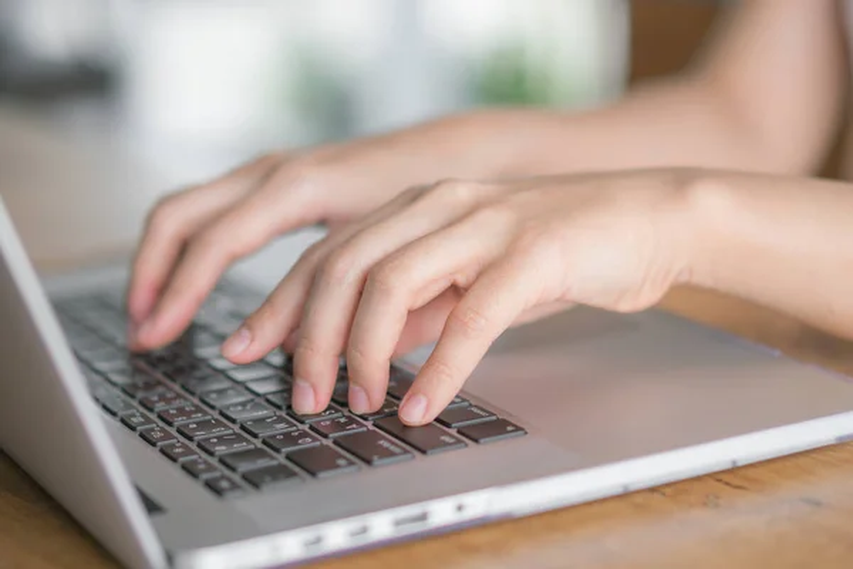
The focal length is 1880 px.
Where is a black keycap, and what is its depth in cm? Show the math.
Position in the image: (420, 435)
Edges: (374, 423), (462, 447)
Apparent size = sqrt((462 - 374)**2 + (447 - 423)**2) = 91 px
Real size ~ 2.8 cm
Distance = focal length * real size / apparent size = 1880 * 2.8 / 91 = 57.8 cm
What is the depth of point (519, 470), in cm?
55.5
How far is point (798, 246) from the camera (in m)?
0.667
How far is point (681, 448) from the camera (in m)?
0.568
